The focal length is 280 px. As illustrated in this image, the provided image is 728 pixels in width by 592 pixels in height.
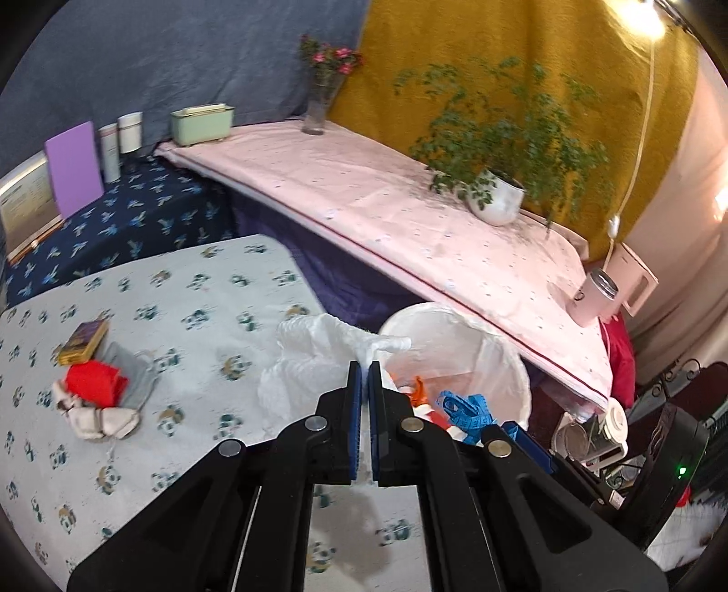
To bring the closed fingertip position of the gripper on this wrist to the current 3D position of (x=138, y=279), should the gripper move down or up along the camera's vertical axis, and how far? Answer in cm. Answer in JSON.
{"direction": "up", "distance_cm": 5.9}

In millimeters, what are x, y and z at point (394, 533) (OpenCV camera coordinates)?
(29, 236, 203)

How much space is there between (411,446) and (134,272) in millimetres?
478

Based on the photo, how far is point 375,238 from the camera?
1.582ft

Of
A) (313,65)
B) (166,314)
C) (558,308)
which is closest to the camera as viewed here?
(166,314)

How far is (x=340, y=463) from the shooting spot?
68 mm

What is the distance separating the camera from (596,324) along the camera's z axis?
52.6 cm

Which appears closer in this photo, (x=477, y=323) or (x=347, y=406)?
(x=347, y=406)

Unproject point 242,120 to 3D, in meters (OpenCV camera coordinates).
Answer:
(-0.493, -0.700, 0.886)

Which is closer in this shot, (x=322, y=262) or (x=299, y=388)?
(x=299, y=388)

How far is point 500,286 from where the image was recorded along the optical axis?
0.506m

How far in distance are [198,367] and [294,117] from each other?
47.85 inches

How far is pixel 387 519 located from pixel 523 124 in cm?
88.0

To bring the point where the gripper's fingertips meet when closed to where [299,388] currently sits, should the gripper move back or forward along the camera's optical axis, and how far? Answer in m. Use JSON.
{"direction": "forward", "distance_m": 0.029}

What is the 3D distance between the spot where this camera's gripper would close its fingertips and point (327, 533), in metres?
0.203

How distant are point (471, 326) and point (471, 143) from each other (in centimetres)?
42.6

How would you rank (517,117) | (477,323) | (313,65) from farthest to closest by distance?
(313,65) > (517,117) > (477,323)

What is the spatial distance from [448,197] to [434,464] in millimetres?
832

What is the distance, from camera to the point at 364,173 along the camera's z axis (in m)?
0.746

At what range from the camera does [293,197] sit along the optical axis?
0.521 meters

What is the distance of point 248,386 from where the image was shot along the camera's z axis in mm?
283

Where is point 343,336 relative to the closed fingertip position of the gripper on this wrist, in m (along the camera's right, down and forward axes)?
(-0.011, -0.012, 0.022)

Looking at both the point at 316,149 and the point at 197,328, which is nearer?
the point at 197,328

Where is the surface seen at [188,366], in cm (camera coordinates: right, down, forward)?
(-20.8, 8.3, 27.5)

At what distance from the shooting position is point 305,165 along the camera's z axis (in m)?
0.698

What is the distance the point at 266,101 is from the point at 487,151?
2.894 ft

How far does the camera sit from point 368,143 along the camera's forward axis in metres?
1.024
